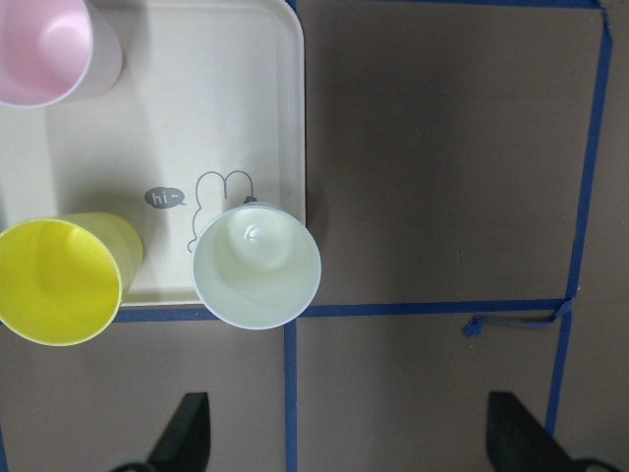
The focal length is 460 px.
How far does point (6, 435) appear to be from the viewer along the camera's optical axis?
369 millimetres

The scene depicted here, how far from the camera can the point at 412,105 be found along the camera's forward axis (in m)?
0.340

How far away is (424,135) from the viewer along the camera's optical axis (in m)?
0.346

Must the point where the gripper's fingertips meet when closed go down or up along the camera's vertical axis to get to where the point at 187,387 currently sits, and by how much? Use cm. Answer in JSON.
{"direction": "down", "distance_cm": 6.6}

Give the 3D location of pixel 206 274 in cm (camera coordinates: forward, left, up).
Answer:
(29.1, 7.0, -2.4)

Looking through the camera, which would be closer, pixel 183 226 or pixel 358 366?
pixel 183 226

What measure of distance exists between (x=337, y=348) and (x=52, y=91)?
278 mm

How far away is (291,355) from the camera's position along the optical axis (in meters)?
0.378

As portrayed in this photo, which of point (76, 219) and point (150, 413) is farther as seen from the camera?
point (150, 413)

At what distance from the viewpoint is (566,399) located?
41.4 centimetres

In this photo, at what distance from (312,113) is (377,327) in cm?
18.0

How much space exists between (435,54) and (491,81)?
4.8 cm

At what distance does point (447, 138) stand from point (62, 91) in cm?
27.3

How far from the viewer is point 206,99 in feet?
1.061

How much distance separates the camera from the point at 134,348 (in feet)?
1.190

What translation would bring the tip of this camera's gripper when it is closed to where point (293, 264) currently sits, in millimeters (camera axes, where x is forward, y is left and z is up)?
(177, 30, 38)

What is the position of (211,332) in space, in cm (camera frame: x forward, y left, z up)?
(36.7, 8.5, -7.6)

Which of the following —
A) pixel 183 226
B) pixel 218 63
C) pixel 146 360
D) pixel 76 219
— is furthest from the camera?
pixel 146 360

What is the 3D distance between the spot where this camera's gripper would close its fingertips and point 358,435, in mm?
268

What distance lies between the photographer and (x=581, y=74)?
1.135 ft

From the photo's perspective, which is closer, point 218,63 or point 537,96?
point 218,63

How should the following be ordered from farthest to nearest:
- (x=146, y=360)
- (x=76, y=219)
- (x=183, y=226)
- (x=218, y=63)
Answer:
(x=146, y=360) > (x=183, y=226) > (x=218, y=63) > (x=76, y=219)

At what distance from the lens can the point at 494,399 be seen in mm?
143

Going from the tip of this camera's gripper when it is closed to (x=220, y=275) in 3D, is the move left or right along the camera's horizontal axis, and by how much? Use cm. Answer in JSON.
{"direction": "left", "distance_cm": 7.9}

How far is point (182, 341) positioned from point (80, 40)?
0.229m

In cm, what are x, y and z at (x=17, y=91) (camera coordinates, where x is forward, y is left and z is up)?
(25.8, 17.0, 8.3)

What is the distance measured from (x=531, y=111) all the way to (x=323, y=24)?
17.0 cm
